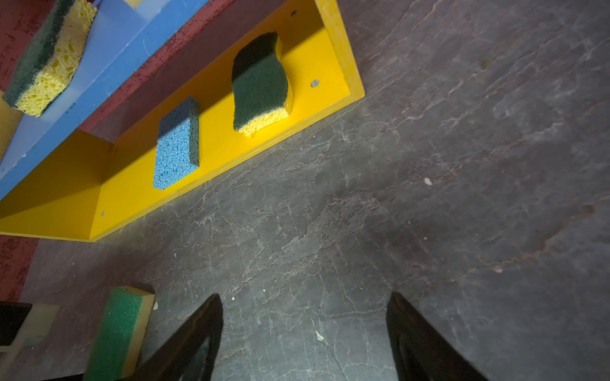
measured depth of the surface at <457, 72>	0.176 meters
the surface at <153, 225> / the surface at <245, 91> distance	0.233 meters
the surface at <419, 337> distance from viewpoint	0.070 meters
